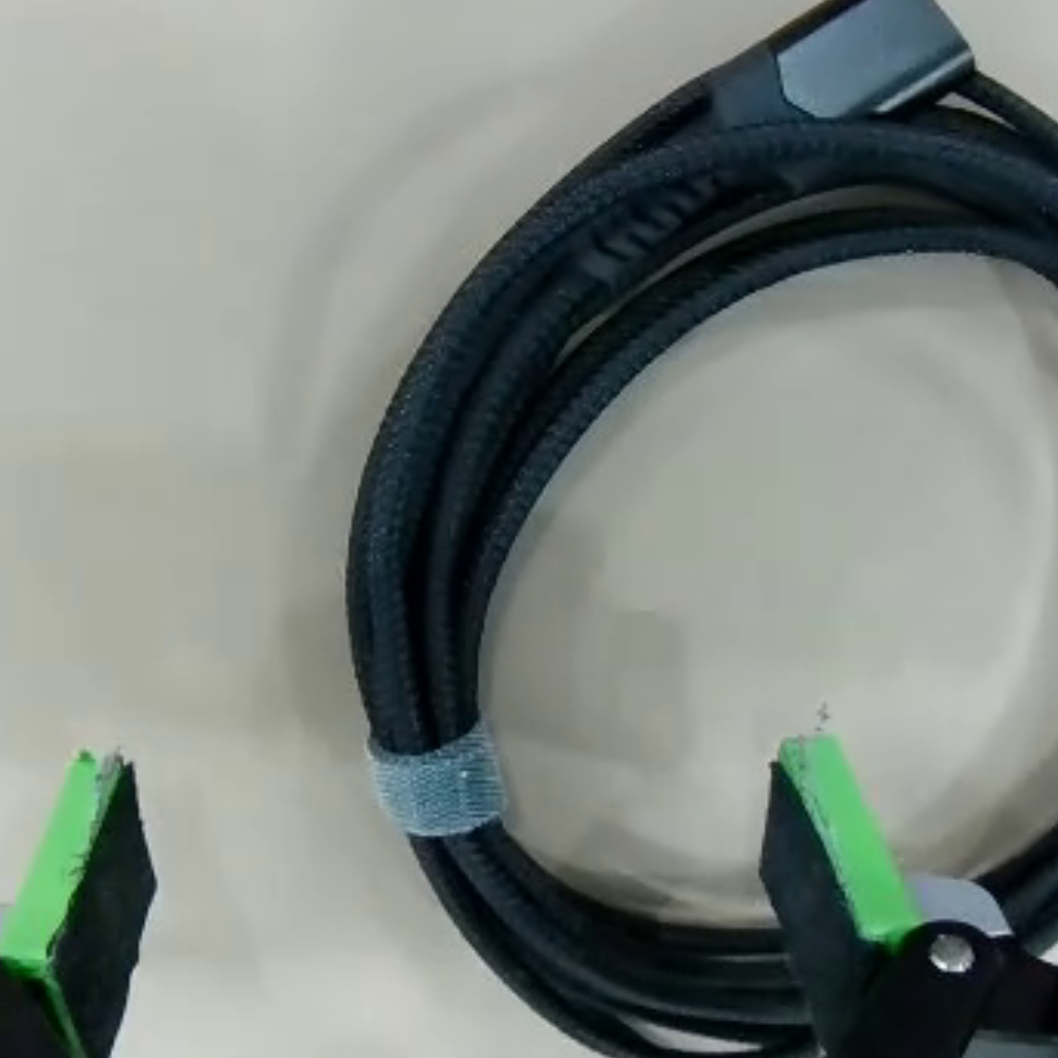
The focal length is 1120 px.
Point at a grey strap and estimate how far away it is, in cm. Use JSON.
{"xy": [445, 781], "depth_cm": 14.6}
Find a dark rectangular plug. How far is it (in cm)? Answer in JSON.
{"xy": [849, 44], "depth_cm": 12.6}
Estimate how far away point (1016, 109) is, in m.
0.13
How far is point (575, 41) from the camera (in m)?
0.14
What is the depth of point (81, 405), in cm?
14.9
